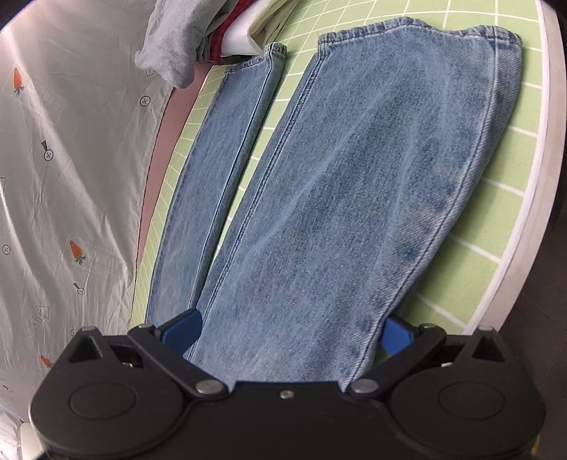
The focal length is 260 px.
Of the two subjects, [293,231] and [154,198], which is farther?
[154,198]

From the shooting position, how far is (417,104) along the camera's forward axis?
0.463 ft

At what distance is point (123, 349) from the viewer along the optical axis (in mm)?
73

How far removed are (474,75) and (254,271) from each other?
22.5 centimetres

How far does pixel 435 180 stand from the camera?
0.124 m

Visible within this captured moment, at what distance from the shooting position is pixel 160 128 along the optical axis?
0.566 metres

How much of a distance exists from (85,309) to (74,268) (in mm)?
156

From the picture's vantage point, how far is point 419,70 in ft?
0.459

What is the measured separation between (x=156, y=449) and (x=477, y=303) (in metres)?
0.141

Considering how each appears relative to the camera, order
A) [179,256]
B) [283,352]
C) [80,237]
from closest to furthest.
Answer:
[283,352], [179,256], [80,237]

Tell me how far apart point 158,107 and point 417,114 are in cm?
63.8

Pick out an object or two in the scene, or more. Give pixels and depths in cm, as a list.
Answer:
- carrot-print sheet [71,159]: 44.6 cm

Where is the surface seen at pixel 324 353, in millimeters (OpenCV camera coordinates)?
(23, 72, 163)

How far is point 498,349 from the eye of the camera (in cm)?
6.2

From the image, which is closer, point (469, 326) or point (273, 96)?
point (469, 326)

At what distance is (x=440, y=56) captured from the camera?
0.400ft

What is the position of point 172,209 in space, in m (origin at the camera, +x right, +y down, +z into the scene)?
(-0.219, -0.066, 0.457)

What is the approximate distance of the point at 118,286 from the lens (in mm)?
664
